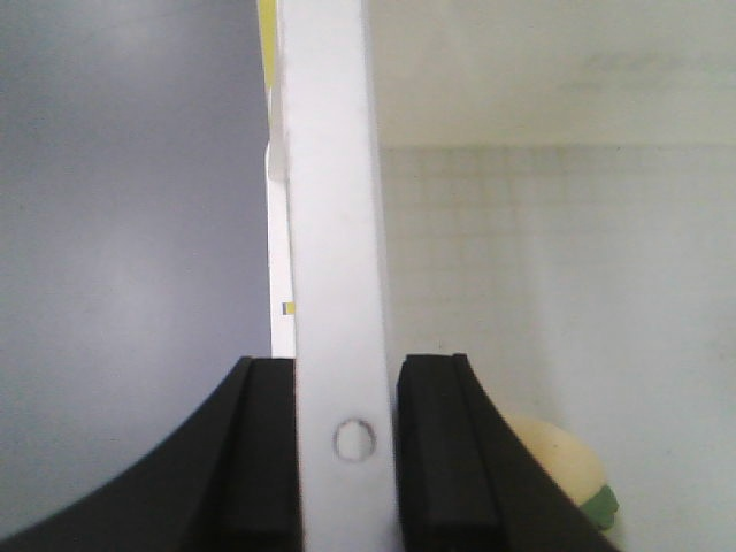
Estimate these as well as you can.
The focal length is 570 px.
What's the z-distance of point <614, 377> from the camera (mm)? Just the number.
630
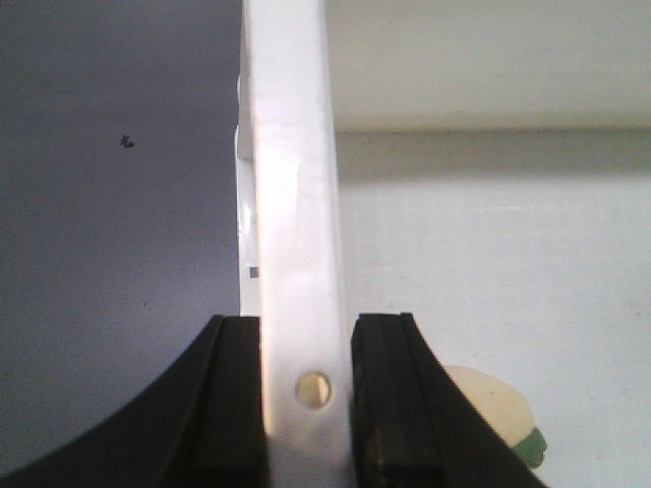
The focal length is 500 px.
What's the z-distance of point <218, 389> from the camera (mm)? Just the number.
82
